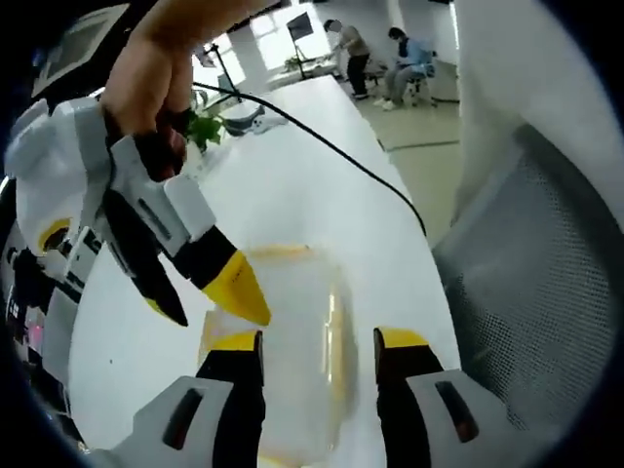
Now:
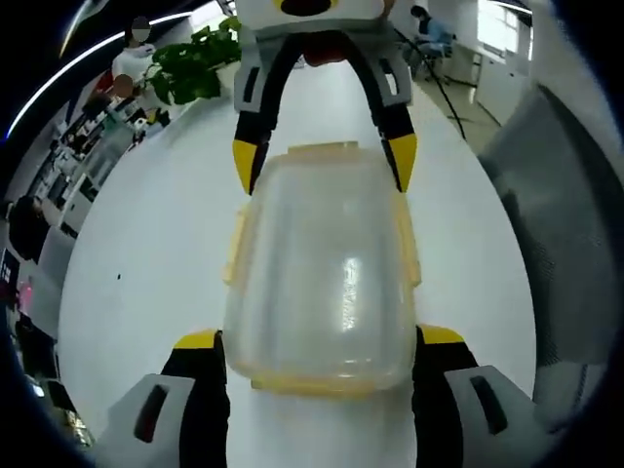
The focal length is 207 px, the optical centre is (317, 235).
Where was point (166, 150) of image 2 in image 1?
hidden
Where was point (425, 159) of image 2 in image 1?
[350, 280]
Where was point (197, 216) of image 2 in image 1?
[154, 331]
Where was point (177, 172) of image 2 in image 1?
hidden
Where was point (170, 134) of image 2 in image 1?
hidden
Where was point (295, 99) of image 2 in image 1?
[238, 189]
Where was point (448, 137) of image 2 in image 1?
[394, 229]
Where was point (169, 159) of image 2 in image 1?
hidden
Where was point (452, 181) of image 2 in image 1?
[380, 312]
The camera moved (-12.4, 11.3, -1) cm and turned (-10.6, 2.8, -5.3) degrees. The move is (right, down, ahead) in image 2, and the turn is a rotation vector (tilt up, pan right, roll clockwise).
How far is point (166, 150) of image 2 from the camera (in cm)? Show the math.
In image 1: hidden, so can't triangulate
Depth ≈ 40.7 cm
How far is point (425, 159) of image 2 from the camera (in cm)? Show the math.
In image 1: (350, 280)
Lens distortion: too large to triangulate
Depth ≈ 23.9 cm
